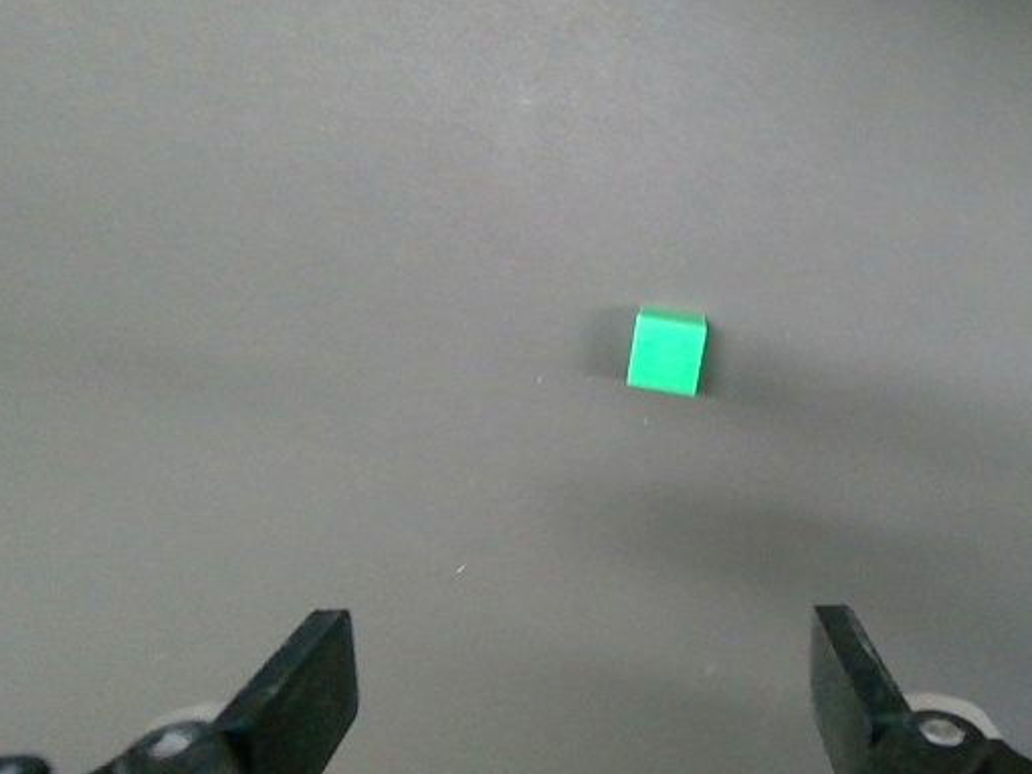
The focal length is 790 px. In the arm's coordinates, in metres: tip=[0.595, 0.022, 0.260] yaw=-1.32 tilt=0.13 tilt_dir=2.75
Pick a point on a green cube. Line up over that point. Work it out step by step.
Green cube: pixel (665, 354)
Spot straight below the gripper: (652, 382)
Gap right in the image ≈ 0.008 m
Gap up in the image ≈ 0.021 m
Image right, in the arm's axes = (cos(yaw), sin(yaw)) = (cos(-1.32), sin(-1.32)) = (0.248, -0.969)
Image up, in the arm's axes = (-sin(yaw), cos(yaw)) = (0.969, 0.248)
Move = gap right × image right + gap up × image up = 0.008 × (0.248, -0.969) + 0.021 × (0.969, 0.248) = (0.022, -0.003) m
New position = tip + move = (0.595, 0.022) + (0.022, -0.003) = (0.617, 0.019) m
Distance to move = √(0.022² + (-0.003)²) = 0.022 m
Lined up to begin with (within 0.02 m)? 0.022 ≥ 0.02, so no
